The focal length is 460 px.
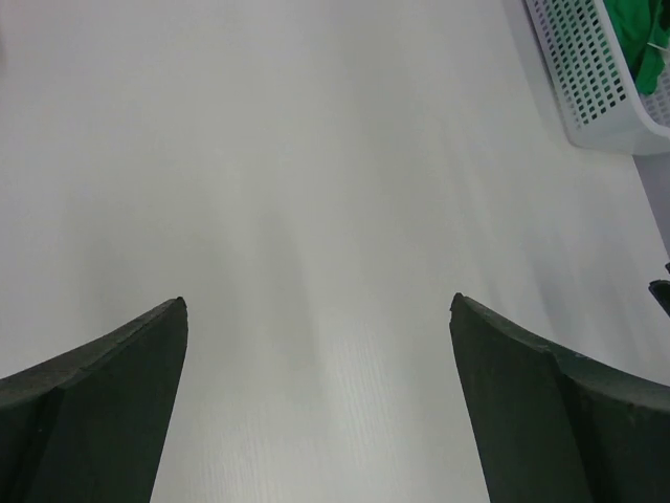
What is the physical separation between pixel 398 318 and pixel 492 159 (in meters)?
0.24

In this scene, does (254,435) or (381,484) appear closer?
(254,435)

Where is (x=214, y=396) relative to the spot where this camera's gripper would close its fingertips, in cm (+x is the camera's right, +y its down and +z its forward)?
(-7.7, 8.0, 15.7)

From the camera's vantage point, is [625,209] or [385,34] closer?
[385,34]

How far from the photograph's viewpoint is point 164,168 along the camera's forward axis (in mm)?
336

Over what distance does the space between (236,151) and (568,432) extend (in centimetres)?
33.4

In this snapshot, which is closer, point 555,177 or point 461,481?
point 461,481

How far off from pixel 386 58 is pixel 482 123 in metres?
0.14

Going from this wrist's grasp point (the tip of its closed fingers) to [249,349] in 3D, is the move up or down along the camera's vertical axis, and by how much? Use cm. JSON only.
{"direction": "down", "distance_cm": 5.2}

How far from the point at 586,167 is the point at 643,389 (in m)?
0.64

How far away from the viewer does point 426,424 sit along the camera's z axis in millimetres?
383

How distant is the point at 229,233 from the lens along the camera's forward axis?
34.6cm

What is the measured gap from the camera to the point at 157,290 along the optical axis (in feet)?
1.01

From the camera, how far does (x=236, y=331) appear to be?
12.87 inches

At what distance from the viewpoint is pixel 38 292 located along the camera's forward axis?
27.4 centimetres

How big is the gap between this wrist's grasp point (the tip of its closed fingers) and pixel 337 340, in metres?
0.22

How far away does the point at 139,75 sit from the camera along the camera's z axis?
1.143 ft

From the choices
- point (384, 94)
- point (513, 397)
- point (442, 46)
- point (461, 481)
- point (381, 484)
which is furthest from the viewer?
point (442, 46)

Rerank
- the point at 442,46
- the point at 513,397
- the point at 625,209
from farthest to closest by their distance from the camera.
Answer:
the point at 625,209
the point at 442,46
the point at 513,397

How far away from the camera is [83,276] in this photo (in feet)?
0.95

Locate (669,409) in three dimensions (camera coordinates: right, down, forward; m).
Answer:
(0.045, 0.021, 0.062)

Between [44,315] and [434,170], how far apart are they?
1.217ft

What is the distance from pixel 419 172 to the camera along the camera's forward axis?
46.5 cm

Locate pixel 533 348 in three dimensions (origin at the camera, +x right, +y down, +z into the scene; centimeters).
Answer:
(4.3, 2.1, 9.8)

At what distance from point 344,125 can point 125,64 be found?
7.68 inches

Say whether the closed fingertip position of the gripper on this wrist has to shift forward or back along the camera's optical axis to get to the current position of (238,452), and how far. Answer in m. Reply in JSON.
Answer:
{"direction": "forward", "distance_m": 0.155}

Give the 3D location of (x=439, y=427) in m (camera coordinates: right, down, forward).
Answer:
(0.089, 0.150, 0.388)
